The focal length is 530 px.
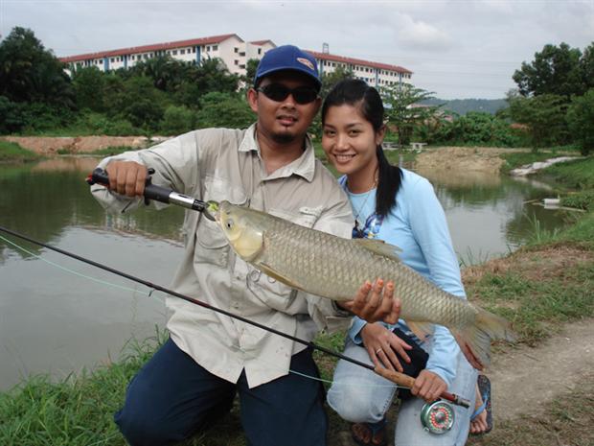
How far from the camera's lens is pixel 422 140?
4397 centimetres

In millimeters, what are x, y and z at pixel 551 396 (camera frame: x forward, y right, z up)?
(3260, 1568, -1069)

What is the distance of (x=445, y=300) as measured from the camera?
2.33m

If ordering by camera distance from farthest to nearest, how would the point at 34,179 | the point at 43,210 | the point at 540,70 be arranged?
the point at 540,70 > the point at 34,179 > the point at 43,210

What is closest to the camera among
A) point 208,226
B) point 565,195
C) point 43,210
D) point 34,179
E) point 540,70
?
point 208,226

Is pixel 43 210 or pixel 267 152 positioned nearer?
pixel 267 152

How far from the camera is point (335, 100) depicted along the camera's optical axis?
284 centimetres

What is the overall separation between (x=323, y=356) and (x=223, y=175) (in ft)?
5.05

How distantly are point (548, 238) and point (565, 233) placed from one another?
0.60 metres

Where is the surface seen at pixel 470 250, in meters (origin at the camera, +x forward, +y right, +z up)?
(9.58, 3.15, -0.50)

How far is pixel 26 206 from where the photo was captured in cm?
1413

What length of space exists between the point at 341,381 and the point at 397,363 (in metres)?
0.31

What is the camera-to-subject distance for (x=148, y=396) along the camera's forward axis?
2592 millimetres

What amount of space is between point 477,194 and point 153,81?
4563 cm

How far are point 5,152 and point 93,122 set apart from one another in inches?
625

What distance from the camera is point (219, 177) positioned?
9.52 feet

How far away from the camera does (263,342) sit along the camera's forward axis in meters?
2.67

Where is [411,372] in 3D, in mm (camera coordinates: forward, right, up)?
(2721, 589, -769)

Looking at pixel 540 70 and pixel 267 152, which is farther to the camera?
pixel 540 70

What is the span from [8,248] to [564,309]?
26.8 feet

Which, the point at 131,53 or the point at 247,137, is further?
the point at 131,53

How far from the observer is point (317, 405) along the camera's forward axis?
269 centimetres

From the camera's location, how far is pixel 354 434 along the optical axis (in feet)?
9.16
